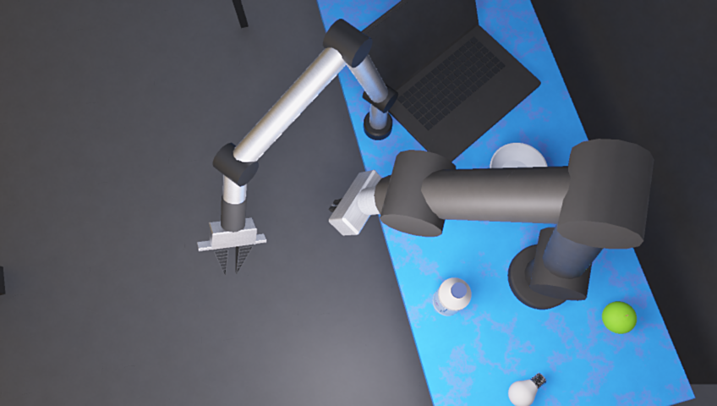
<question>I'm checking: the laptop at (446, 73) further than 6 feet from the camera?</question>
<answer>No.</answer>
<question>Is the bottle at (451, 296) more distant from the camera than 6.5 feet?</question>
<answer>No.</answer>
<question>How far from the bulb at (526, 390) is the bottle at (451, 296), in feet? Leave out the unit.</question>
<answer>0.8</answer>
<question>The point at (467, 178) and the bulb at (526, 390): which one is nearer to the camera?</question>
<answer>point at (467, 178)</answer>
<question>How far back from the lens is the point at (410, 38), in feet? Leave out the unit.</question>
<answer>4.5</answer>
<question>Estimate the distance between the camera and the point at (528, 71). (Unit: feet) Leave out the unit.</question>
<answer>4.7</answer>
<question>Which sits further from the lens, the point at (226, 203) or the point at (710, 308)?</question>
<answer>point at (710, 308)</answer>
